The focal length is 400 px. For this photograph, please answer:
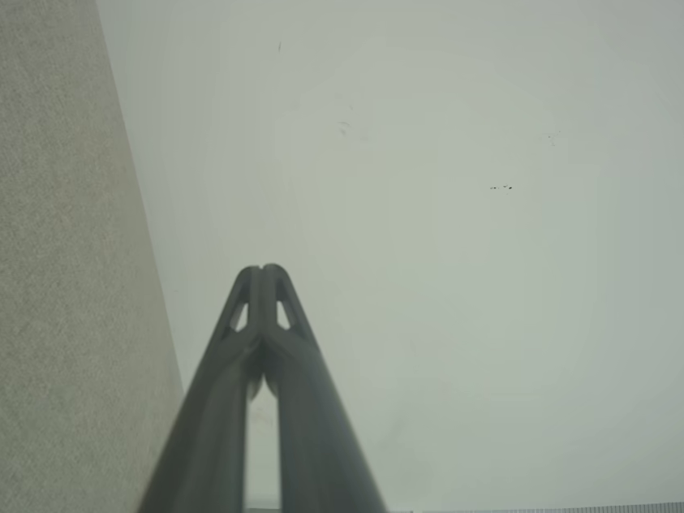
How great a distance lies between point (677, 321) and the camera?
35.01 inches

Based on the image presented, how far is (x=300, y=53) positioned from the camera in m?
0.524

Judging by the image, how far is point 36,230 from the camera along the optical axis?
20.1 cm

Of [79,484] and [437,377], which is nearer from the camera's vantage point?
[79,484]

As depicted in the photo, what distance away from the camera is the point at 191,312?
74.4cm

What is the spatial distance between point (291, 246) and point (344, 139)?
0.672 feet

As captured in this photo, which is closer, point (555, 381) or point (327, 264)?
point (327, 264)

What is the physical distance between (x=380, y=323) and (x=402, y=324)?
0.143 feet

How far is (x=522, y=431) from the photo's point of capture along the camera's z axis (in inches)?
41.26

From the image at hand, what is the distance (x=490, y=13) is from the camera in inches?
20.94

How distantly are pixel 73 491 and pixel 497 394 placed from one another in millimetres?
923

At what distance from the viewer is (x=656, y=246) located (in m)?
0.779

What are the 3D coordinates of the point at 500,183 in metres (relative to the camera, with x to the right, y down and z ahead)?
(0.249, -0.118, 0.677)

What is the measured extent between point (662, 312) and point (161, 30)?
3.379 ft

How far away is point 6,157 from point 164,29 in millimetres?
389

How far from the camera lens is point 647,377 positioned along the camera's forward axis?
980mm

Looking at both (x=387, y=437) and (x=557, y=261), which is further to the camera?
(x=387, y=437)

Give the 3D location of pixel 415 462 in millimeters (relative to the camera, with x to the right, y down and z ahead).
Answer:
(183, 521, 1052)

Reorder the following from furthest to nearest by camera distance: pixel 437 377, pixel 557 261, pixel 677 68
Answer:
pixel 437 377, pixel 557 261, pixel 677 68

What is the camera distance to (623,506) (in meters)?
1.185

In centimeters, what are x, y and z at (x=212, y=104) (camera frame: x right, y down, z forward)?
(-18.3, -21.6, 53.7)

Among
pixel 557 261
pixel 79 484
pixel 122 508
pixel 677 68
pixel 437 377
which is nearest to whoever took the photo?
pixel 79 484

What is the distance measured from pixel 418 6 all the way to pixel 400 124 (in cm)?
15.1
